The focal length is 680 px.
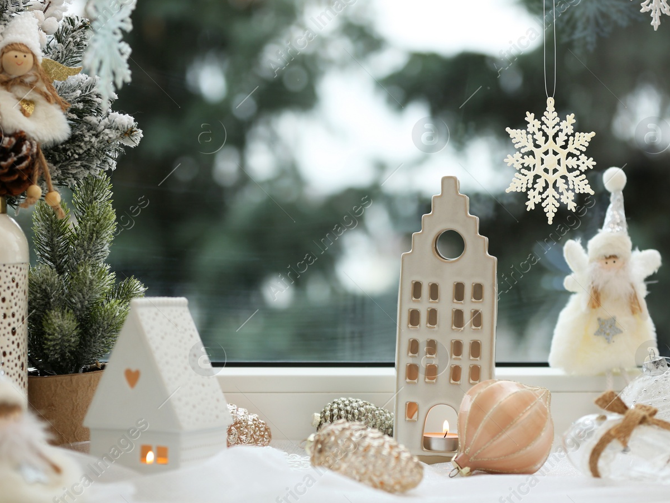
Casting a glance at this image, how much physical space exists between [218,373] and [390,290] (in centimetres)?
34

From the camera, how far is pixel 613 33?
124 centimetres

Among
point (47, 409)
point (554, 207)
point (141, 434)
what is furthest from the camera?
point (554, 207)

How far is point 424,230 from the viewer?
3.27ft

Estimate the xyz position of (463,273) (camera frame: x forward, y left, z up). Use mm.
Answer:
(990, -186, -32)

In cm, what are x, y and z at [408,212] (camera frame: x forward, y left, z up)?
(122, -13, 7)

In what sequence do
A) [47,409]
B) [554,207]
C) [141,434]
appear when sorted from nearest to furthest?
[141,434]
[47,409]
[554,207]

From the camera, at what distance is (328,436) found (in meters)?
0.80

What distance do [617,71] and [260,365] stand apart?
0.83m

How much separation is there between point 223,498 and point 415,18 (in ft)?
2.88

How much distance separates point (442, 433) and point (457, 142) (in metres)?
0.51

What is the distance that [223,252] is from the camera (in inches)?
47.1

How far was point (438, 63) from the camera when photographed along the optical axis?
1213mm

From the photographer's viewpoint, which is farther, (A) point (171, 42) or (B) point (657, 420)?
(A) point (171, 42)

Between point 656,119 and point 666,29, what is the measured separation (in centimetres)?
16

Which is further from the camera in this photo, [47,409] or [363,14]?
[363,14]

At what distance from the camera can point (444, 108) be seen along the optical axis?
3.97 feet

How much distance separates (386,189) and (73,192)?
0.52 meters

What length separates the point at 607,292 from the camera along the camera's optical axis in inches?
43.0

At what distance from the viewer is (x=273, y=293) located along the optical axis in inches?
47.9

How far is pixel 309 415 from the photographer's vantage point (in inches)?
43.5

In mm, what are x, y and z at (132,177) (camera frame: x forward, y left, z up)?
(1169, 349, 127)

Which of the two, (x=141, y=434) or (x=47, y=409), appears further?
(x=47, y=409)
